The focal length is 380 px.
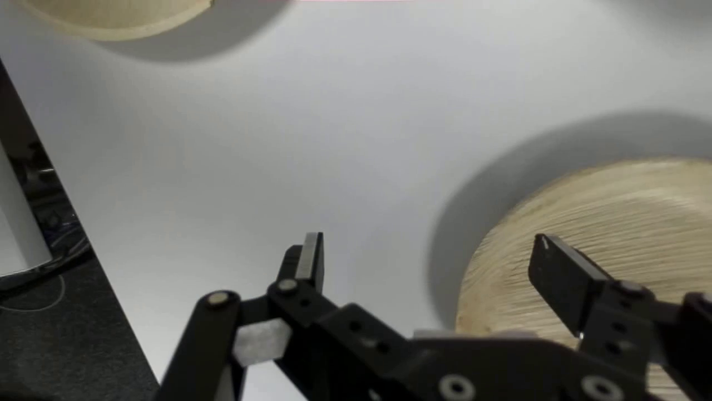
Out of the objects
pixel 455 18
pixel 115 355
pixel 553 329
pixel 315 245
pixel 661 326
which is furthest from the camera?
pixel 115 355

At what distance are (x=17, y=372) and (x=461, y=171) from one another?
77.43 inches

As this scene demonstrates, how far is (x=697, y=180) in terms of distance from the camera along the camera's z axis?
0.828 ft

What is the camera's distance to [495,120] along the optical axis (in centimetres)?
26.5

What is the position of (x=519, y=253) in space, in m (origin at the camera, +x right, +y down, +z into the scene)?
(0.126, 0.040, 0.285)

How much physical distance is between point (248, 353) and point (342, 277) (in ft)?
0.681

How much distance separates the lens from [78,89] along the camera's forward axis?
0.300m

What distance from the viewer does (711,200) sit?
0.259m

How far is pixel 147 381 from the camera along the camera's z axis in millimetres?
1418

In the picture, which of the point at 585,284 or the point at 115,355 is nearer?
the point at 585,284

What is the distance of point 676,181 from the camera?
256 mm

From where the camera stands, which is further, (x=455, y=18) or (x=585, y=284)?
(x=455, y=18)

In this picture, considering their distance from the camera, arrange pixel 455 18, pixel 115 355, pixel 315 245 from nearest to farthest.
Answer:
pixel 315 245 → pixel 455 18 → pixel 115 355

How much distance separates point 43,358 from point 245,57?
175.7 cm

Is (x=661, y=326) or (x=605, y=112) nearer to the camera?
(x=661, y=326)

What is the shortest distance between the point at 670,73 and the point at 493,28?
0.115 m

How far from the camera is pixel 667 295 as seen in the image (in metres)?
0.277

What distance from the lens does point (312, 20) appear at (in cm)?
26.4

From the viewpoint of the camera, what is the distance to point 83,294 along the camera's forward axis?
1361 mm

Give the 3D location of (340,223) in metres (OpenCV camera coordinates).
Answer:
(-0.008, 0.018, 0.297)

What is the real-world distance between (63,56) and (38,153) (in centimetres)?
9.3

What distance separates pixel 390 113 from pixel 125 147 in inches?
8.41

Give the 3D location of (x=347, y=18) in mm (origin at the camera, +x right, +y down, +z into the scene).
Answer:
(-2, -124, 261)
